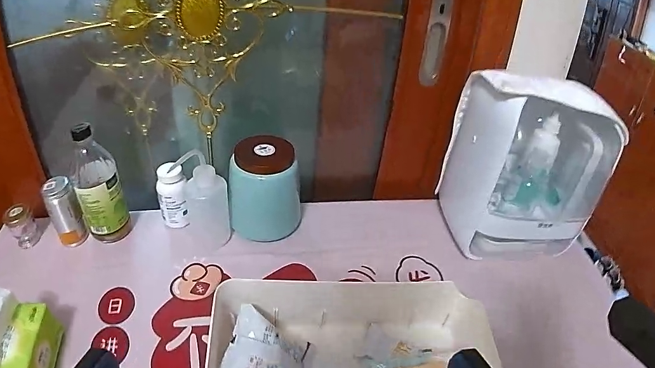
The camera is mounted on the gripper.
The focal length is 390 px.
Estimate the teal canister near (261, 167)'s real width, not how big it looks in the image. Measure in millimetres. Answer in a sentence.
Edge to edge, the teal canister near (261, 167) spans 100 mm.
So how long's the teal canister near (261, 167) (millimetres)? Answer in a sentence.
The overall length of the teal canister near (261, 167) works out to 161 mm.
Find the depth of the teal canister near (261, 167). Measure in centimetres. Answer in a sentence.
The range from the camera to the teal canister near (261, 167) is 52.6 cm.
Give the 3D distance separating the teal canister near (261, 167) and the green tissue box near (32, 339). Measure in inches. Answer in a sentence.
Measured in 3D, the distance from the teal canister near (261, 167) to the green tissue box near (32, 339) is 14.7 in.
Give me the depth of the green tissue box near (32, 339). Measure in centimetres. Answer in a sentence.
Measured from the camera, the green tissue box near (32, 339) is 39.1 cm away.
